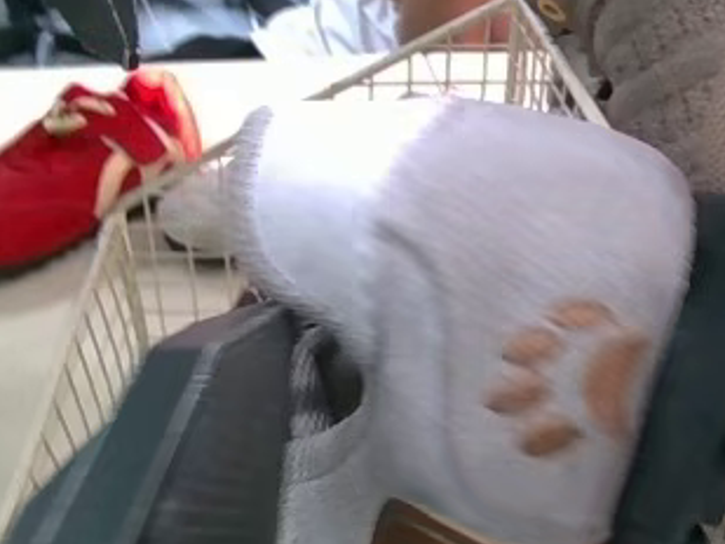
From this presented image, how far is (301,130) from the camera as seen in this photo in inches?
4.04

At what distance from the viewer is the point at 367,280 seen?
96 millimetres

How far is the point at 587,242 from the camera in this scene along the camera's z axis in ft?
0.308

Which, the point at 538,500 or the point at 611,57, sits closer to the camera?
the point at 538,500

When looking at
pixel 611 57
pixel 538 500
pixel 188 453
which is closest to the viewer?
pixel 188 453

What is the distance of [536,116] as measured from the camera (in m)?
0.101

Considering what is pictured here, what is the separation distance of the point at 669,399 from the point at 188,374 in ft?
0.169

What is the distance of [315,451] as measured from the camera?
4.18 inches

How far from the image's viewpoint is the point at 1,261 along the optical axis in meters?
0.490

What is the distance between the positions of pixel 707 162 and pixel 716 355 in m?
0.035

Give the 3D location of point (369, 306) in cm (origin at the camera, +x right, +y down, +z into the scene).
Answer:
(0.1, 0.4, 9.6)

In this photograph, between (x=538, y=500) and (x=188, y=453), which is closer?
(x=188, y=453)

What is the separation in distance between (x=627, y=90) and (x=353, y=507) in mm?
138

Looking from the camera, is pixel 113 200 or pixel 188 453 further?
pixel 113 200

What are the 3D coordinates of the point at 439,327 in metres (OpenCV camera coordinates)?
(0.008, 0.006, 0.095)

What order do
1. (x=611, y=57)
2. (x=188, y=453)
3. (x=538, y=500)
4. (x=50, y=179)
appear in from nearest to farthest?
(x=188, y=453)
(x=538, y=500)
(x=611, y=57)
(x=50, y=179)

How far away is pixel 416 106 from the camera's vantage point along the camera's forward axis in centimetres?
10.1

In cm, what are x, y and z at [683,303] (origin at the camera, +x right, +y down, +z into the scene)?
(3.5, 0.3, 9.7)

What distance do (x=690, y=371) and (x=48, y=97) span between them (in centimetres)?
63.2

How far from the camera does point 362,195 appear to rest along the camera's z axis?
3.77 inches

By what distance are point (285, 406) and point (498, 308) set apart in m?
0.024

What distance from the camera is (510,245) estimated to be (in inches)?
3.70
